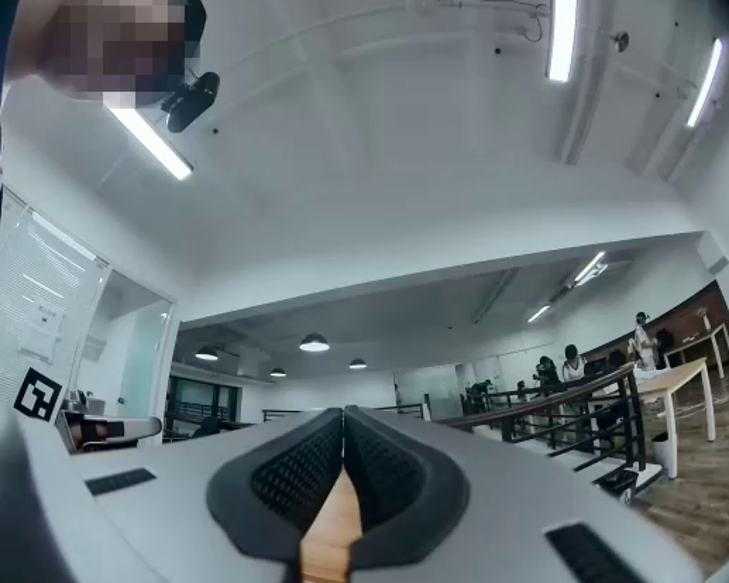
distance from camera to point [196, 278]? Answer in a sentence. The z-distance from the camera to point [196, 278] is 2.581 metres.
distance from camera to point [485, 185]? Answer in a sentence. The z-distance from the camera to point [485, 185] is 2.136 metres.
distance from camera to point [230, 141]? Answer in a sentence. The z-distance from the camera to point [230, 141] is 1.969 metres.
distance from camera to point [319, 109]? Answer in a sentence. The z-distance from the camera to point [319, 109] is 1.911 metres.
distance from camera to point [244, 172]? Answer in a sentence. The z-distance from the camera to point [244, 172] is 2.325 metres.
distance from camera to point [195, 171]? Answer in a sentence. The z-distance from the camera to point [195, 171] is 2.094 metres.
